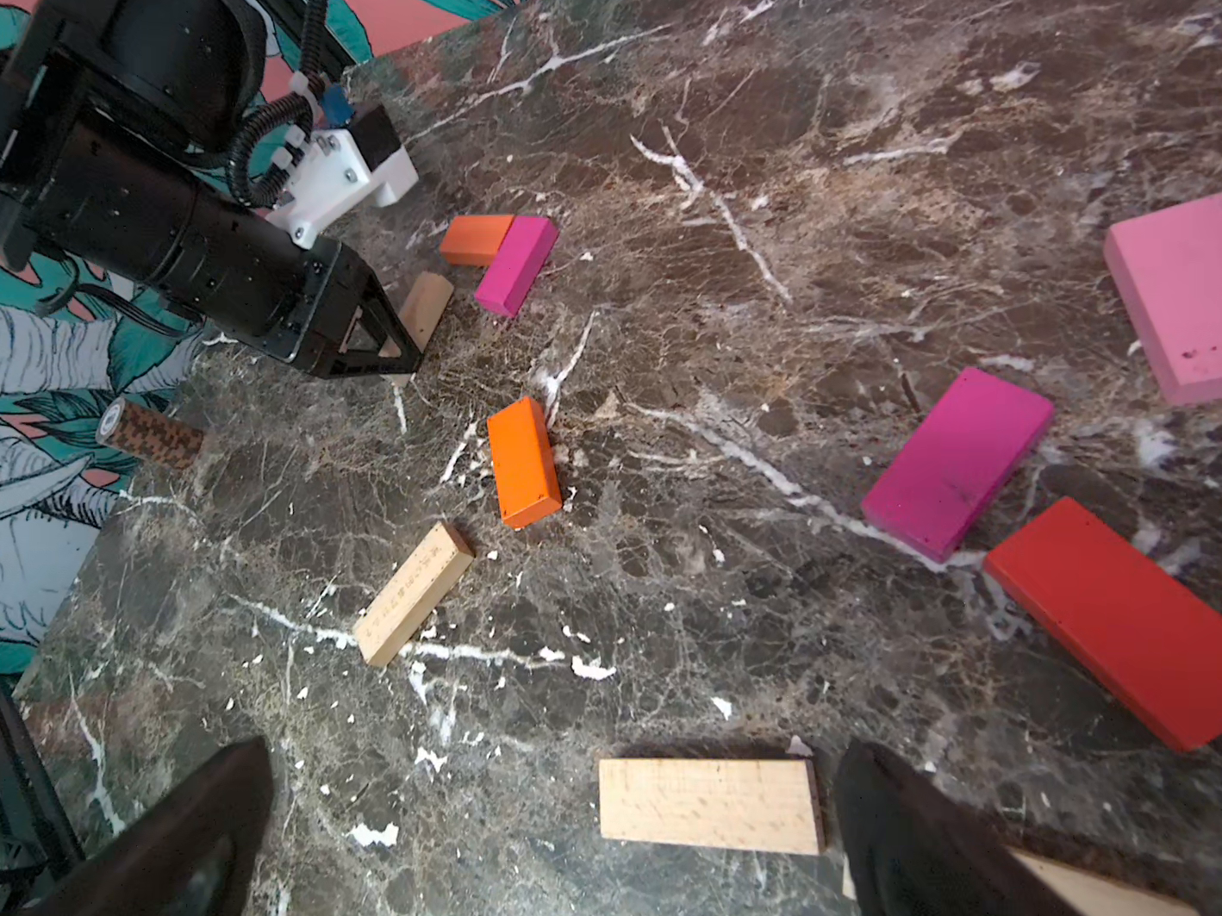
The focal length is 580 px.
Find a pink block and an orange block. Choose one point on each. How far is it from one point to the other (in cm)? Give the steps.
Pink block: at (943, 480), depth ~ 19.8 cm
Orange block: at (523, 458), depth ~ 30.0 cm
Offset across the image ~ 14.8 cm
Depth offset = 30.0 - 19.8 = 10.2 cm
Distance = sqrt(offset across the image**2 + depth offset**2) = sqrt(14.8**2 + 10.2**2) = 18.0 cm
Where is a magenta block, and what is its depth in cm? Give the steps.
Position in the image: (529, 239)
Edges: (491, 311), (542, 217)
Apparent span = sqrt((542 - 491)**2 + (311 - 217)**2) = 107 px
Real span ~ 6.5 cm
Depth = focal length * real span / apparent span = 580 * 6.5 / 107 = 35.2 cm
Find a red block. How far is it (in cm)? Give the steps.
Position in the image: (1172, 659)
Edges: (1097, 678), (1176, 581)
Apparent span = sqrt((1176 - 1097)**2 + (678 - 581)**2) = 125 px
Real span ~ 3.3 cm
Depth = focal length * real span / apparent span = 580 * 3.3 / 125 = 15.3 cm
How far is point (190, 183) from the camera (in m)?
0.271
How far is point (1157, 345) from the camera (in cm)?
18.4
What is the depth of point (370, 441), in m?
0.398
